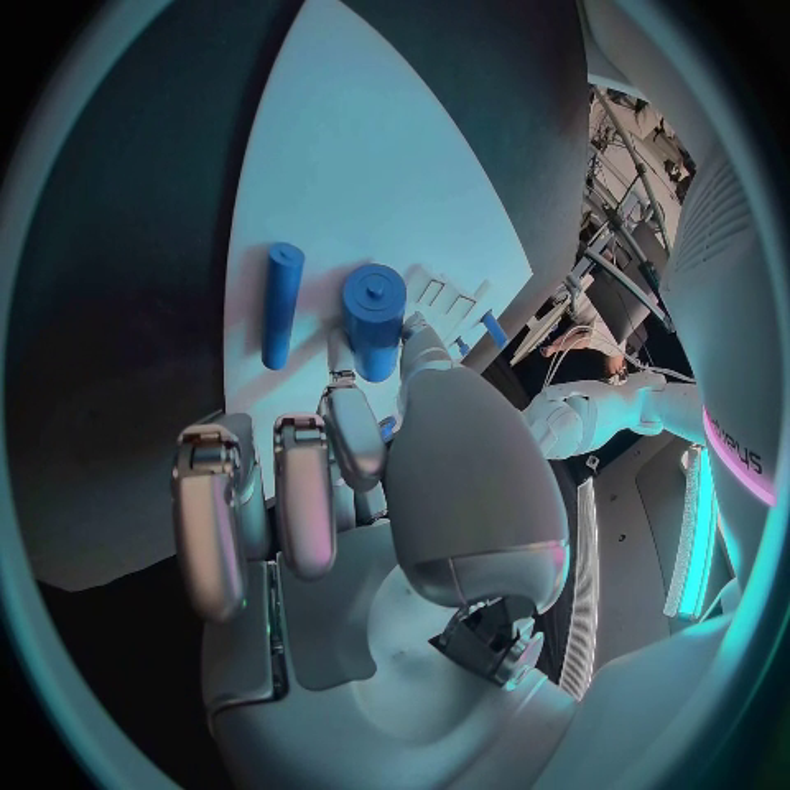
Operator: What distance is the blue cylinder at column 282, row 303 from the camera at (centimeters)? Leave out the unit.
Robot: 8.4
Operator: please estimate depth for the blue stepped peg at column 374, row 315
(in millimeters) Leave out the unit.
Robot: 105
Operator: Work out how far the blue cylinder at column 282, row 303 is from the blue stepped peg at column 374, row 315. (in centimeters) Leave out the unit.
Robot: 4.3
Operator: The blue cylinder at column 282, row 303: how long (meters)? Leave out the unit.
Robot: 0.051
